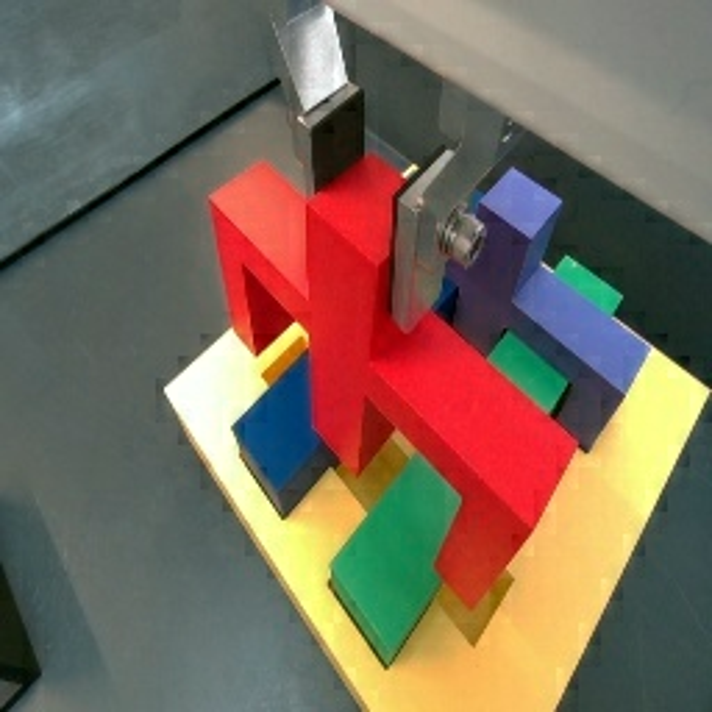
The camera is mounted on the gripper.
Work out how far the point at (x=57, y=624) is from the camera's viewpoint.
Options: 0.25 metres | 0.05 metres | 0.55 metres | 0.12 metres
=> 0.25 metres
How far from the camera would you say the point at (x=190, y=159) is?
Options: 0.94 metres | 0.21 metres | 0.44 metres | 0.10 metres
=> 0.44 metres
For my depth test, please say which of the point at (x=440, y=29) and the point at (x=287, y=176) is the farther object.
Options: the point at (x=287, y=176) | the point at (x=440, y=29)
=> the point at (x=287, y=176)
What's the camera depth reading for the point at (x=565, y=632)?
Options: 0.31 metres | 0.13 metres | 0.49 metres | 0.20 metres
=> 0.20 metres
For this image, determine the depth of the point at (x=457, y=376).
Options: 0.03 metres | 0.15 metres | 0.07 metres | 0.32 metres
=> 0.15 metres
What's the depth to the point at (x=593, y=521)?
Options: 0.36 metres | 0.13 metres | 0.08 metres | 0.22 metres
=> 0.22 metres
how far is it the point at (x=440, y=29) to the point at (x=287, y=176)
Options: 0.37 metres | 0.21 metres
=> 0.37 metres
